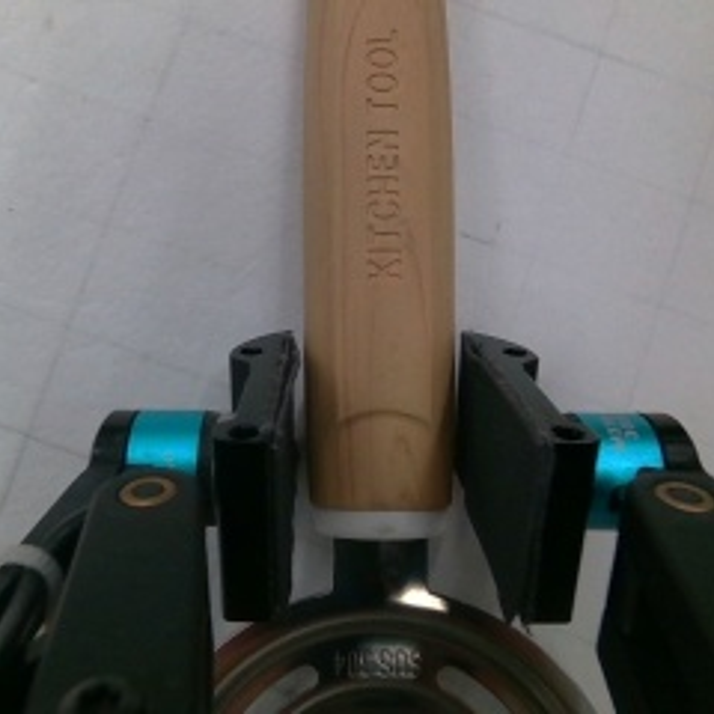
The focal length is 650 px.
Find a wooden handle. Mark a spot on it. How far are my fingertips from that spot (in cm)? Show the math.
Where the fingertips would meet: at (370, 399), depth ≈ 11.4 cm
Wooden handle: at (379, 254), depth ≈ 8.4 cm
Ahead = object depth - fingertip depth = 8.4 - 11.4 = -3.0 cm
Right of the fingertips ≈ -0.1 cm
Down from the fingertips ≈ -2.1 cm
Distance = √(ahead² + right² + down²) = √((-3.0)² + (-0.1)² + (-2.1)²) = 3.7 cm
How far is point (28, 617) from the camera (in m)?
0.06
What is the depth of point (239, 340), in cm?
11.1
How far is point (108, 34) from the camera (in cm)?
11.5
